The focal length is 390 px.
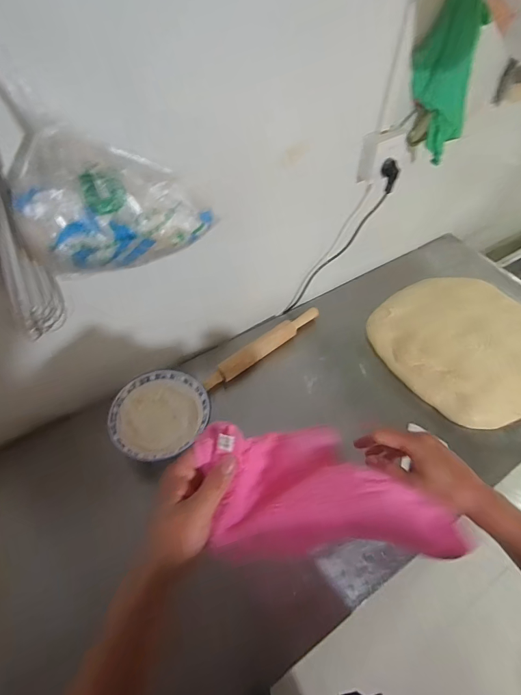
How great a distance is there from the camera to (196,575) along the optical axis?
59.2cm

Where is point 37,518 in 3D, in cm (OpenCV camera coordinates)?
(-42.4, 32.6, 73.5)

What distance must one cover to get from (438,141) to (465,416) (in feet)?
1.880

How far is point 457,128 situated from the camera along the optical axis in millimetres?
767

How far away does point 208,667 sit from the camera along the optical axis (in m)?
0.563

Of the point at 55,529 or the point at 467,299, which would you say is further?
the point at 467,299

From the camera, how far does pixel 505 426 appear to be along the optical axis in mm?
823

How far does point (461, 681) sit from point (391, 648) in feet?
0.802

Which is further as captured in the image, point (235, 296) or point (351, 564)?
point (235, 296)

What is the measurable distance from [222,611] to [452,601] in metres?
1.279

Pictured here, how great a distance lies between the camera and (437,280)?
0.934 meters

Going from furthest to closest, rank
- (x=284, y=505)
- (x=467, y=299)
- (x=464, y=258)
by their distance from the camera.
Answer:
1. (x=464, y=258)
2. (x=467, y=299)
3. (x=284, y=505)

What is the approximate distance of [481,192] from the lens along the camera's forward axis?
1.322 m

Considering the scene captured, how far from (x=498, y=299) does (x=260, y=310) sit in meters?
0.576

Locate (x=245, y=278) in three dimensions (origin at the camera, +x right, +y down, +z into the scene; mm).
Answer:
(-35, -158, 874)

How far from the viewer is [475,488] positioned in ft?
1.357

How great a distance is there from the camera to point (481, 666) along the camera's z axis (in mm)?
1370

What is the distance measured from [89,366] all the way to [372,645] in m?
1.509

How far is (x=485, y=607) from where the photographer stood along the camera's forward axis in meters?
1.396

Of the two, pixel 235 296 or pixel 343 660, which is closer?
pixel 235 296

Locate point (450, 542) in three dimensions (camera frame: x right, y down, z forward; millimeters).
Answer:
(188, 192, 380)

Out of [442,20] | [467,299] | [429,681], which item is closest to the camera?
[442,20]

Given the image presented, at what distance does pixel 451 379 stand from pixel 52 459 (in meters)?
0.856
